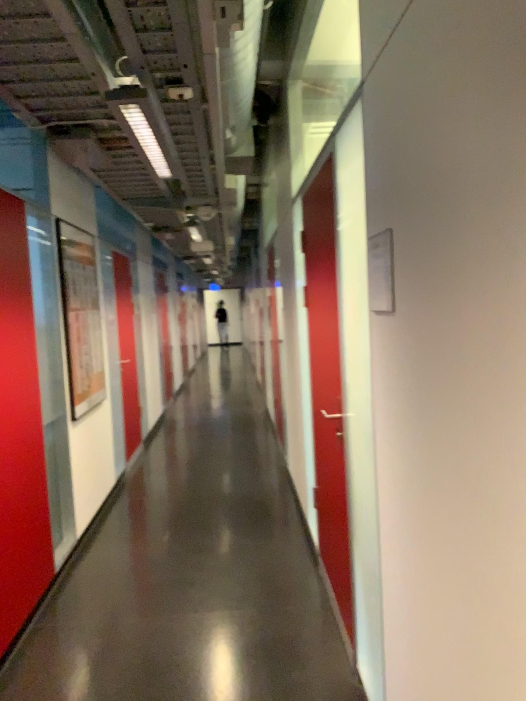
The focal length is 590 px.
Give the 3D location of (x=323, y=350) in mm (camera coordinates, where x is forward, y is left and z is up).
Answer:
(3004, -313, -39)

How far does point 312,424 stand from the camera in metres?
3.19

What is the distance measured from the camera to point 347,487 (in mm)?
2135

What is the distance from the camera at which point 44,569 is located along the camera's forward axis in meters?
2.83

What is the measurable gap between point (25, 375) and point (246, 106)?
1.73m

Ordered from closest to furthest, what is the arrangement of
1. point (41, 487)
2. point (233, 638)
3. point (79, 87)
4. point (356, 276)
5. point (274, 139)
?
point (356, 276), point (79, 87), point (233, 638), point (41, 487), point (274, 139)

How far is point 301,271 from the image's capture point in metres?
2.80

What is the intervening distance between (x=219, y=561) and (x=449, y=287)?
9.46ft

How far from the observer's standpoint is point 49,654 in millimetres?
2660

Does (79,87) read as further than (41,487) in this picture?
No

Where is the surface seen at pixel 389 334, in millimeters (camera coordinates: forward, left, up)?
(1585, -342, 23)

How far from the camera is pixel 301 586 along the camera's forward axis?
3180 mm

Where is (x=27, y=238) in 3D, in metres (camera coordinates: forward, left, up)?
(3.09, 1.23, 0.55)

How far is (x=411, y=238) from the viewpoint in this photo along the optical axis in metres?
1.35

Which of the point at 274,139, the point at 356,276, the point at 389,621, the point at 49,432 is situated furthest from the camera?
the point at 274,139

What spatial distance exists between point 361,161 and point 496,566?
121 cm

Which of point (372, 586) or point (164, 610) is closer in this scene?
point (372, 586)

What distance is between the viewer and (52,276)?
3445mm

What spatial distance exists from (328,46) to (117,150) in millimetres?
1722

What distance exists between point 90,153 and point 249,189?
1305 mm

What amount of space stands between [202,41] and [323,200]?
0.95 m

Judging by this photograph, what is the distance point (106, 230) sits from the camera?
4.80 metres

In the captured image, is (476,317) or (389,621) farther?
(389,621)
